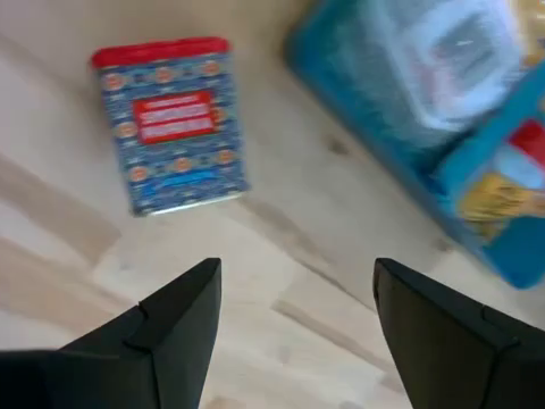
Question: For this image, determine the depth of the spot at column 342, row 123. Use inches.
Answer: 9.6 inches or so.

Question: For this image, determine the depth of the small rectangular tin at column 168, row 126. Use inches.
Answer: 7.1 inches or so.

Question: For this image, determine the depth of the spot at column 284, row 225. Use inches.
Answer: 10.6 inches or so.

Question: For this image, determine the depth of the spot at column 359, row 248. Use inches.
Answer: 11.7 inches or so.

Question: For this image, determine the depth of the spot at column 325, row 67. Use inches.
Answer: 7.6 inches or so.

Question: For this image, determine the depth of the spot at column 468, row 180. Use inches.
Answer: 7.8 inches or so.

